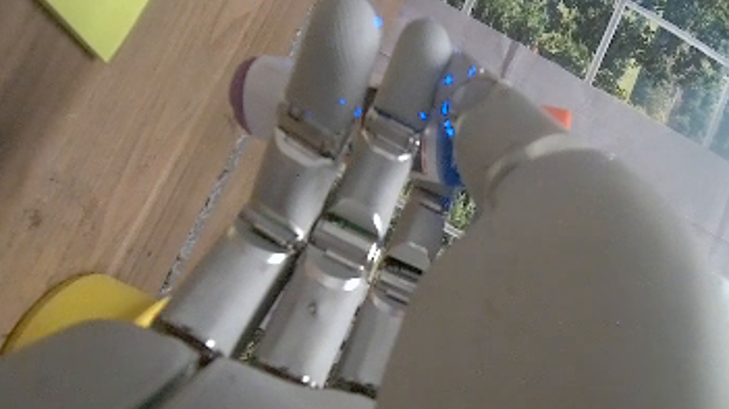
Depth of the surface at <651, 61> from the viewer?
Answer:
Roughly 25.3 inches.
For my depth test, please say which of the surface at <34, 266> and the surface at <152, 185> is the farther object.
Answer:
The surface at <152, 185>.
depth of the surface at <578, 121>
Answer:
Roughly 24.9 inches.
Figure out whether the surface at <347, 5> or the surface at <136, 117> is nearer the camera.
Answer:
The surface at <347, 5>.
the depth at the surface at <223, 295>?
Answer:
Roughly 3.8 inches.
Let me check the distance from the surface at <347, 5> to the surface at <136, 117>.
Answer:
Roughly 6.8 inches.
